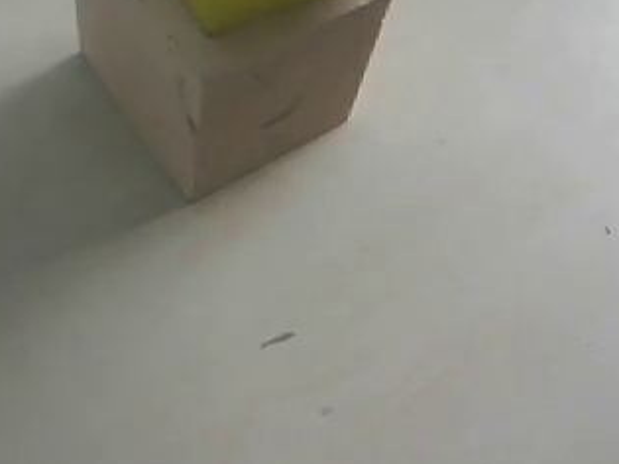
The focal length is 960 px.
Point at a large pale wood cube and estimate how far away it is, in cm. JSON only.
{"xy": [221, 105], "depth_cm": 32.2}
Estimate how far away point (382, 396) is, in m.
0.362
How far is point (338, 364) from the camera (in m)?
0.363
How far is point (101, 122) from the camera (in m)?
0.379
